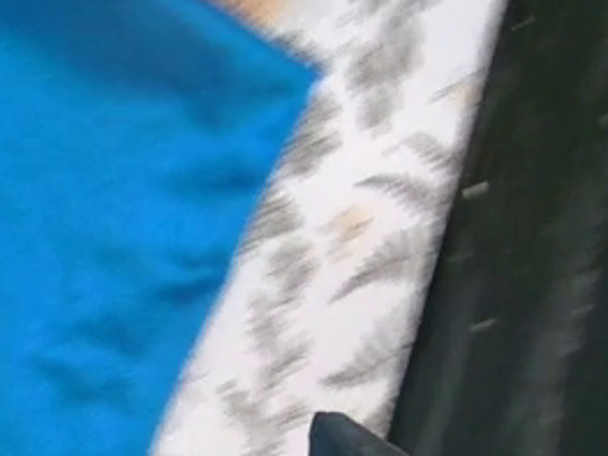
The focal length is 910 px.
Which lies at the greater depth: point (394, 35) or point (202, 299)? point (394, 35)
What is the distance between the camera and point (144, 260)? ~27.8 cm
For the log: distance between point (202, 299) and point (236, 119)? ~6.0 cm
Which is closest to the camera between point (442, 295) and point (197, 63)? point (197, 63)
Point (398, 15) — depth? ~35.2 cm
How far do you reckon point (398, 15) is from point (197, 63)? ~9.1 cm
